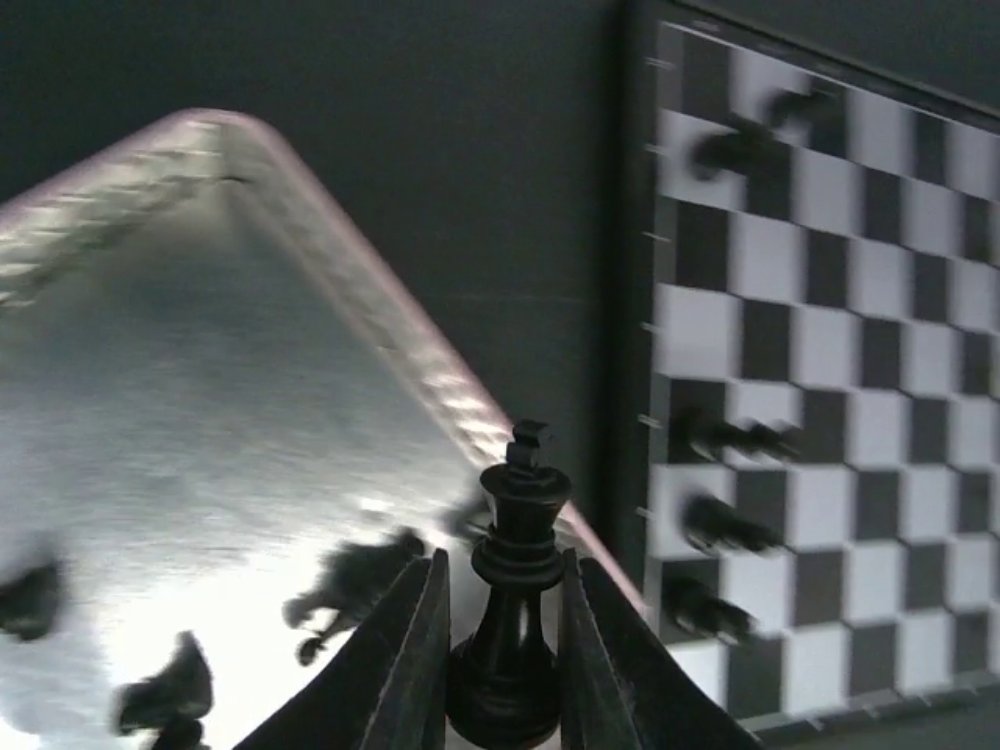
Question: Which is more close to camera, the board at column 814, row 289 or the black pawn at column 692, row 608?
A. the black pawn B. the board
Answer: A

